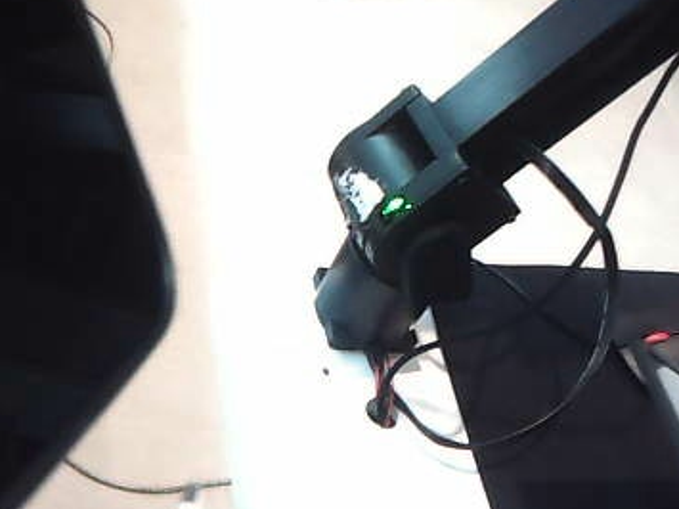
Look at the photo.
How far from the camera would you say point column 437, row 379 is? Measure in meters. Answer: Around 0.511 meters.
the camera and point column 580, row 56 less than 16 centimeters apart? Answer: No.
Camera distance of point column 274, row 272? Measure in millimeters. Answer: I'd say 518 millimeters.
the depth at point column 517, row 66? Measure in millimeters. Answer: Its depth is about 391 millimeters.
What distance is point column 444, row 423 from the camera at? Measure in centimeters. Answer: About 49.2 centimeters from the camera.
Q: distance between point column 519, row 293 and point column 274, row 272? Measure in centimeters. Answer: 17.4 centimeters
